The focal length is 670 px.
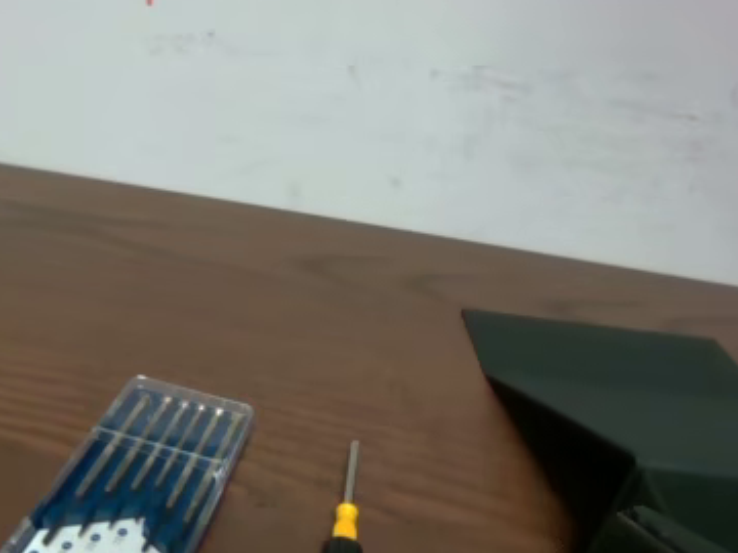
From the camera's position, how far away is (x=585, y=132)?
57.8 cm

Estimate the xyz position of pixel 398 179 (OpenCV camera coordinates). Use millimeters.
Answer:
(24, -85, 599)

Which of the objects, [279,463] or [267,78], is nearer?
[279,463]

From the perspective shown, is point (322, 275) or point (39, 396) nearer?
point (39, 396)

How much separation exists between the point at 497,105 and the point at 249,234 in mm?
231

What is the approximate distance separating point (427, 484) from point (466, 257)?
0.28 meters

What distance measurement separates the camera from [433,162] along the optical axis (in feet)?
1.94

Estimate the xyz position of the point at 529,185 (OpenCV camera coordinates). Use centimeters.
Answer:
(13.6, -7.8, 59.9)

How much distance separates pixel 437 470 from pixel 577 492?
0.07 meters

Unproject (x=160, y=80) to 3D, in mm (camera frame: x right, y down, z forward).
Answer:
(-181, -169, 564)

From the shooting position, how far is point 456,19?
538 millimetres

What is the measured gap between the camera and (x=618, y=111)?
570 mm

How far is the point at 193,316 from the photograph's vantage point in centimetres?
43.9

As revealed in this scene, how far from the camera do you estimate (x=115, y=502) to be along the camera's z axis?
288mm

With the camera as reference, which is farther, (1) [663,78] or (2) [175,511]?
(1) [663,78]

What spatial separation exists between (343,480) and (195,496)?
76 millimetres

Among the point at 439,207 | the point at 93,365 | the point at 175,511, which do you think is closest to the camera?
the point at 175,511

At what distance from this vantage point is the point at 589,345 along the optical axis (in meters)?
0.49

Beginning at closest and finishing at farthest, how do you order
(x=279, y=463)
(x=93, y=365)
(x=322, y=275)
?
(x=279, y=463) < (x=93, y=365) < (x=322, y=275)

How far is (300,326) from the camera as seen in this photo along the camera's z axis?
45.3 centimetres

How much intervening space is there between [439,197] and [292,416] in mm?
298

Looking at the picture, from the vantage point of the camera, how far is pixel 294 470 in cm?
33.5

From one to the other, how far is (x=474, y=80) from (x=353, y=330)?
0.24 meters
